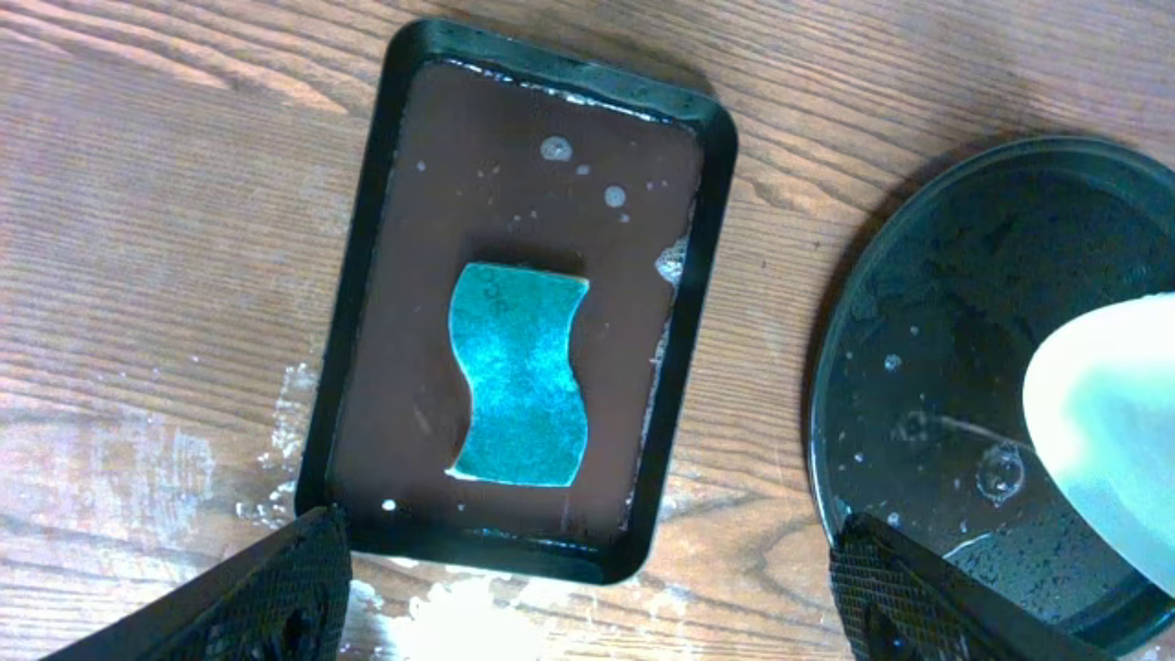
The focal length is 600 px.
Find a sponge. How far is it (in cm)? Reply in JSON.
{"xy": [520, 373], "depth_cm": 34.2}
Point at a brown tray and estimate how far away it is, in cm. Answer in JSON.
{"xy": [549, 184], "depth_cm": 34.4}
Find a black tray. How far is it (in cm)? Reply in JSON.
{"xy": [918, 331], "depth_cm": 38.7}
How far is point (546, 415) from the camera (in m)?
0.347
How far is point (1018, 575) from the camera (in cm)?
41.3
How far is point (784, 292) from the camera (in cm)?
37.7
